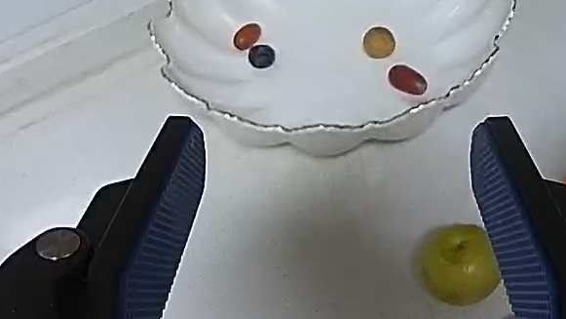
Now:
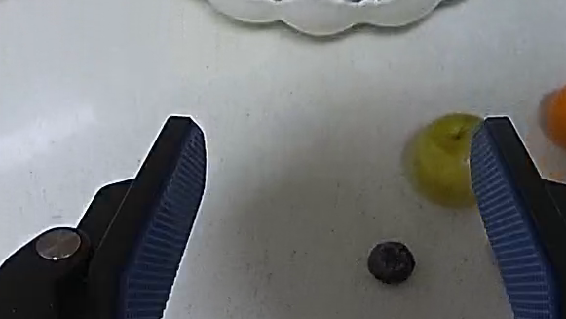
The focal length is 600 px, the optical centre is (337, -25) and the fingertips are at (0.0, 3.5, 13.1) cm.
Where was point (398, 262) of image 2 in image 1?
out of view
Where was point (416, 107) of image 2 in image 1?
[422, 217]
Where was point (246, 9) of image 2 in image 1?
[257, 135]
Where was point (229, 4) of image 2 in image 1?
[241, 134]
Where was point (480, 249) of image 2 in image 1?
out of view
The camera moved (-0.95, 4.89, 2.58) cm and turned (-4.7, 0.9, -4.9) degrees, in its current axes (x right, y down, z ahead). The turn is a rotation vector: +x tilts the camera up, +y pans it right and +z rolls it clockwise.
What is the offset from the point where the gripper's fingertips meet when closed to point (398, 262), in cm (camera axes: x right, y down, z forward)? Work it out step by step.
Match in image 1: out of view, so can't triangulate
Depth by eye ≈ 26.2 cm
Right of the camera ≈ 2.9 cm
Down from the camera ≈ 13.6 cm
From the fingertips = (right, down, depth) − fingertips = (2.9, 13.6, 26.2) − (0.0, 3.5, 13.1) = (2.9, 10.1, 13.1) cm
Is that point where the fingertips would close? no
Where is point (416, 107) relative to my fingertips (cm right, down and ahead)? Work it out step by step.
Match in image 1: (422, 217)
Lens distortion: too large to triangulate
Depth by eye ≈ 35.5 cm
Right of the camera ≈ 4.8 cm
Down from the camera ≈ 8.0 cm
From the fingertips = (right, down, depth) − fingertips = (4.8, 8.0, 35.5) − (0.0, 3.5, 13.1) = (4.8, 4.5, 22.4) cm
Is that point where the fingertips would close? no
